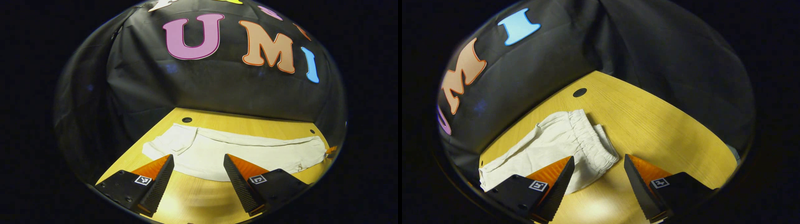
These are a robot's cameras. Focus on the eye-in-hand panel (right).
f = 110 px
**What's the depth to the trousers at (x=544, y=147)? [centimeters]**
22.0 cm

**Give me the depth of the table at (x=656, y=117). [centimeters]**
20.3 cm

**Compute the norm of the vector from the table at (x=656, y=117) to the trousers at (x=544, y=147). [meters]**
0.270 m

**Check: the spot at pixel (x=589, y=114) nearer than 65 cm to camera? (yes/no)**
Yes

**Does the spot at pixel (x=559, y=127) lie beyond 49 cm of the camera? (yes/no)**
No

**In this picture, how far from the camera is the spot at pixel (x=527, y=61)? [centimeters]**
30.1 cm

